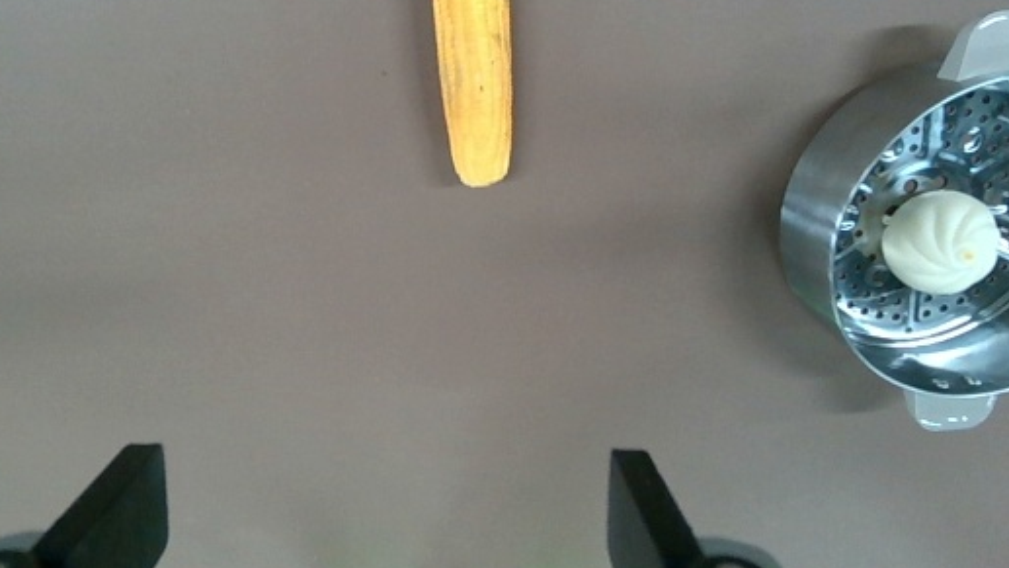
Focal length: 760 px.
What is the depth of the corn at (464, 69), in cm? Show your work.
Real size ≈ 4.7 cm
Edge pixels: (440, 71), (510, 68)
Size in pixels = sqrt((510 - 440)^2 + (71 - 68)^2) = 70 px
Distance from the camera = focal length * real size / size in pixels = 760 * 4.7 / 70 = 51.0 cm
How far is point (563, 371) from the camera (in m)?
0.61
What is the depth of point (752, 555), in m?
0.68
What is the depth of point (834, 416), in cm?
64.0
